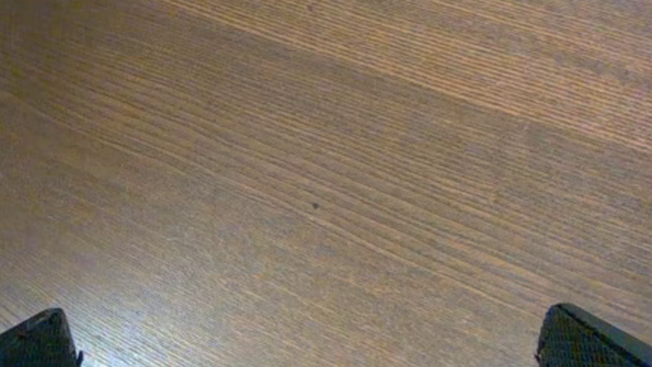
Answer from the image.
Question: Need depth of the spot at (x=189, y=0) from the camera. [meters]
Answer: 0.339

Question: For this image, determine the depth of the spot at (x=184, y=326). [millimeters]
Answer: 329

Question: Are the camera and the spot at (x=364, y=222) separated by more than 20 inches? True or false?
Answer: False

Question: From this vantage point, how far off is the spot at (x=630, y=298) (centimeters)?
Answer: 27.1

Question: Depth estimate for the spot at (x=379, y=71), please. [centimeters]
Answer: 30.7

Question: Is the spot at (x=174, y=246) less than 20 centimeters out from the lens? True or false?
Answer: False

